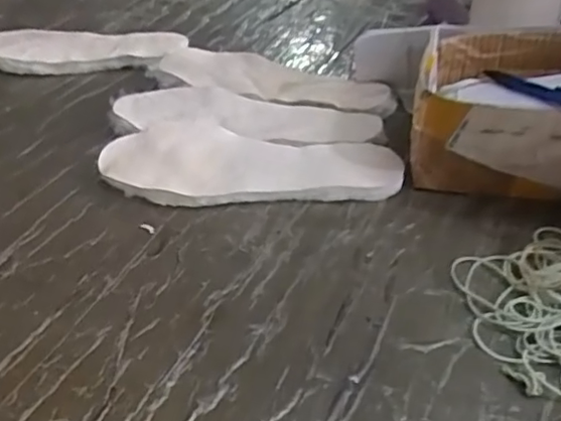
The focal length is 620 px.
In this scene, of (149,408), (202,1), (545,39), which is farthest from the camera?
(202,1)

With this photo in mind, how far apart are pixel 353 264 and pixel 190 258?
0.402 ft

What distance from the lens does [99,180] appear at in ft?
1.79

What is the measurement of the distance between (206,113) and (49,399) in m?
0.32

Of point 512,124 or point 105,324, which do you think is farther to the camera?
point 512,124

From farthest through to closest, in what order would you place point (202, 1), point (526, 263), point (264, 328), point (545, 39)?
point (202, 1)
point (545, 39)
point (526, 263)
point (264, 328)

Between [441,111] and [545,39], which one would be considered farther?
[545,39]

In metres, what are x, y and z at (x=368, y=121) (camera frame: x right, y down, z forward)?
(0.082, -0.084, 0.593)

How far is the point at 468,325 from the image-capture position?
0.41m

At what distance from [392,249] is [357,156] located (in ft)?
0.35

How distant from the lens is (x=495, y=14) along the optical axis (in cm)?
61.7

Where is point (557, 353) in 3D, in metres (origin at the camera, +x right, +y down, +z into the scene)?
(0.167, 0.087, 0.383)

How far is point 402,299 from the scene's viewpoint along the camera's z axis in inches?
16.91

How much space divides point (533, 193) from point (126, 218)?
33.1 centimetres

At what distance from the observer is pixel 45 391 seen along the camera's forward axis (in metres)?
0.37

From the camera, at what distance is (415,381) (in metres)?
0.37

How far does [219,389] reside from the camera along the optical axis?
372 millimetres

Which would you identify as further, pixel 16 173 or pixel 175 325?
pixel 16 173

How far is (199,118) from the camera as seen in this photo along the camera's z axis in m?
0.59

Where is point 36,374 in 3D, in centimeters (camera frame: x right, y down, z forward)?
(-15.6, 10.5, 38.1)

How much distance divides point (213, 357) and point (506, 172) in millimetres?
271

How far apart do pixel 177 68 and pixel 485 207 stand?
368mm

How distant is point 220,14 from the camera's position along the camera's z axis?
860 millimetres
